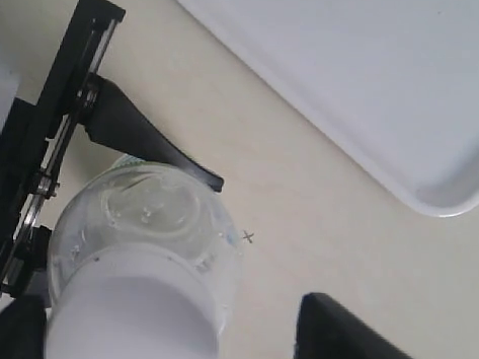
**Question:** In the left-right direction, how far is the bottle cap from the fingers? A rough figure will do.
**Answer:** From here, 1 cm left.

**Question:** Tell me the distance from the viewpoint to the bottle cap. A rough figure will do.
**Answer:** The bottle cap sits about 11 cm away.

